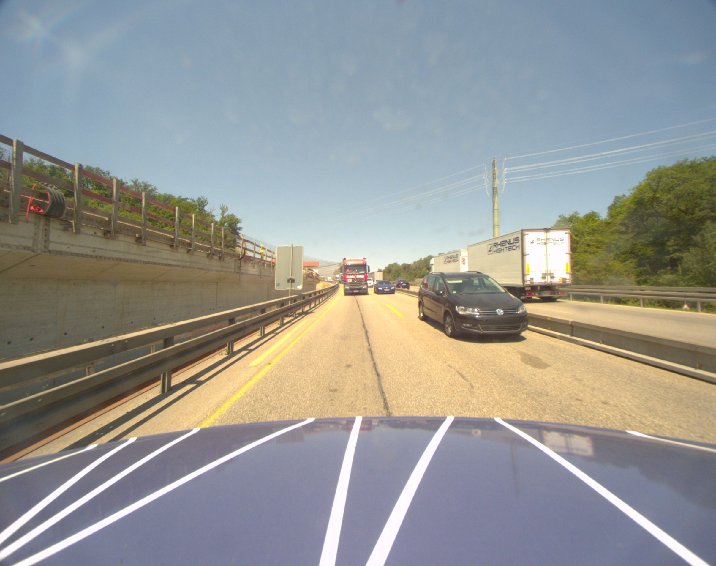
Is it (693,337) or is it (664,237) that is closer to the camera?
(693,337)

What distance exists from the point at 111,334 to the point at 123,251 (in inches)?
116

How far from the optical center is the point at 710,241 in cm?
3601

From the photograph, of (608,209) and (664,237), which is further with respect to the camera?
(608,209)

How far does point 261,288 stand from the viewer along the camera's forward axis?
78.1ft

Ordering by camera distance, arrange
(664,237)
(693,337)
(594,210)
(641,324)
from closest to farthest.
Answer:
1. (693,337)
2. (641,324)
3. (664,237)
4. (594,210)

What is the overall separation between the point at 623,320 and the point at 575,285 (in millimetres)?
4331

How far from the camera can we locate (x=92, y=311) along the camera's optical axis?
27.4 feet

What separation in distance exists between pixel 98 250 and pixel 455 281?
10.4 m

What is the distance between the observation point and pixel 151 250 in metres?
9.37

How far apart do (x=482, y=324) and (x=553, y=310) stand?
7931 mm

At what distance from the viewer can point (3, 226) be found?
5.30 m

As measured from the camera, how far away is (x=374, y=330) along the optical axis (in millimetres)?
8748

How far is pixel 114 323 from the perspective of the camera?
9.09 meters

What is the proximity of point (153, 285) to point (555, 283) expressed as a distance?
1791 centimetres

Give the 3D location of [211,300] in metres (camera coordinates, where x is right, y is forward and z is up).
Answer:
(-8.24, 15.32, -1.00)

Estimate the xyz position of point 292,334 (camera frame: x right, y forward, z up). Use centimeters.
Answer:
(-205, 859, -165)

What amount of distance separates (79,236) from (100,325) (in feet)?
10.6

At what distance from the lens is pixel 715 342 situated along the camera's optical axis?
6178 millimetres

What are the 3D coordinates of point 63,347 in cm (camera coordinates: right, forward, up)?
(-809, 751, -177)

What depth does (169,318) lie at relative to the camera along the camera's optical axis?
11.8 m

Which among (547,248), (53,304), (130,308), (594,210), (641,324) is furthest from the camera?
(594,210)

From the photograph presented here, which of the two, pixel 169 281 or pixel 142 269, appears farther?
pixel 169 281
